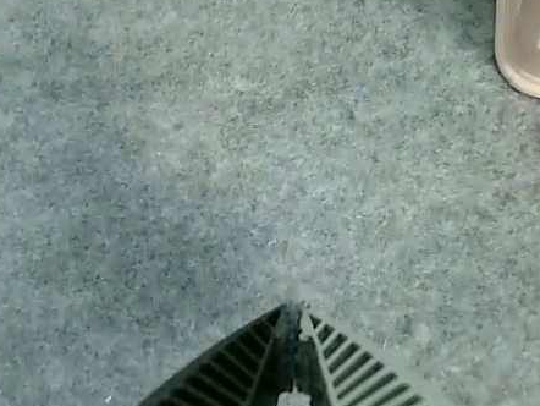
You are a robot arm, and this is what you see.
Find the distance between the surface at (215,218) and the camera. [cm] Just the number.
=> 20.1
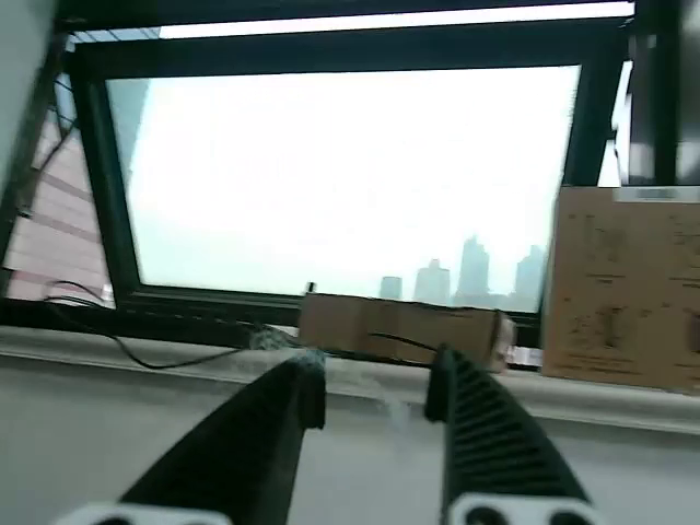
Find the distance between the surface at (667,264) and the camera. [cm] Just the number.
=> 41.6
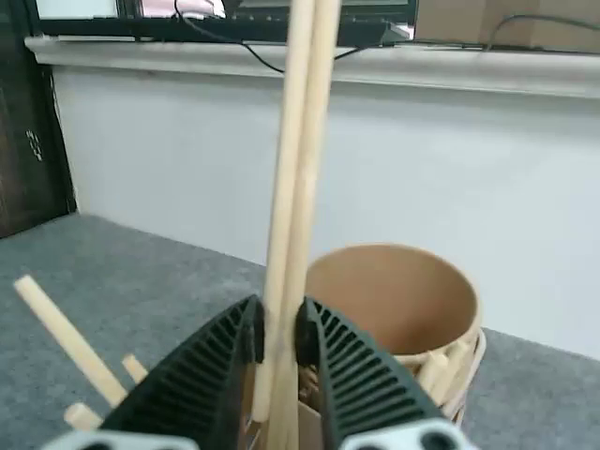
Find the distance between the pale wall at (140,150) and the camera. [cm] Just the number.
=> 60.6
